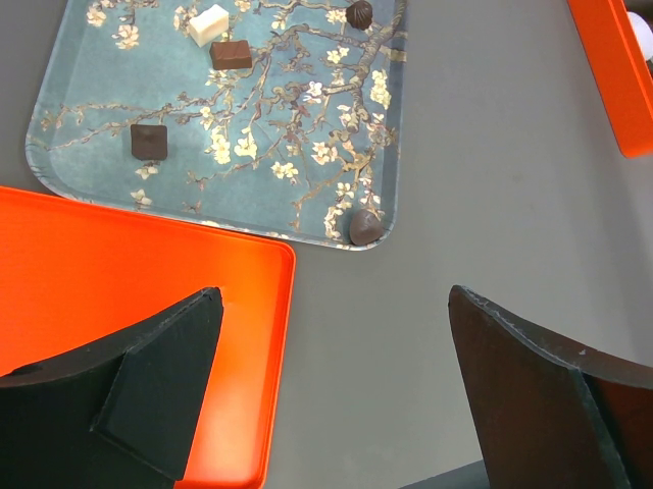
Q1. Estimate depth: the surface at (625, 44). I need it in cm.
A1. roughly 51.1 centimetres

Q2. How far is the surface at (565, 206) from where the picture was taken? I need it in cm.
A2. roughly 48.2 centimetres

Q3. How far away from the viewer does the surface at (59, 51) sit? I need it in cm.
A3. roughly 31.9 centimetres

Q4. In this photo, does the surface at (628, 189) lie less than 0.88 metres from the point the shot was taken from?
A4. yes

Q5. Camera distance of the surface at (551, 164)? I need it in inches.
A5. roughly 19.2 inches

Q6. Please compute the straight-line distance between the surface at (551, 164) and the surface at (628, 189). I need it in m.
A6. roughly 0.133 metres

